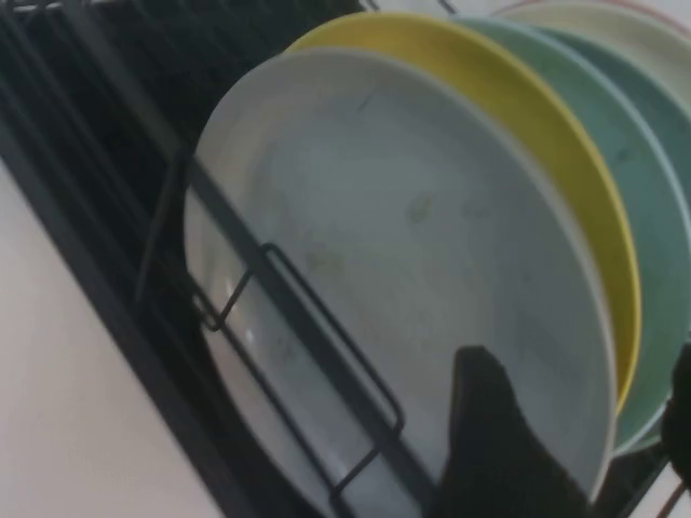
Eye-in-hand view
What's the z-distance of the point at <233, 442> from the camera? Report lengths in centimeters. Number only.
29.1
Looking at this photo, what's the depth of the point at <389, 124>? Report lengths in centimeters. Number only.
20.6
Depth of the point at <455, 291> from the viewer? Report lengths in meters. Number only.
0.215
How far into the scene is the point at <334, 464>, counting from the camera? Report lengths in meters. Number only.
0.272
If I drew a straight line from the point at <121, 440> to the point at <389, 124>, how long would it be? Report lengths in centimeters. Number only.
19.0
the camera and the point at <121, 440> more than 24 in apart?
no
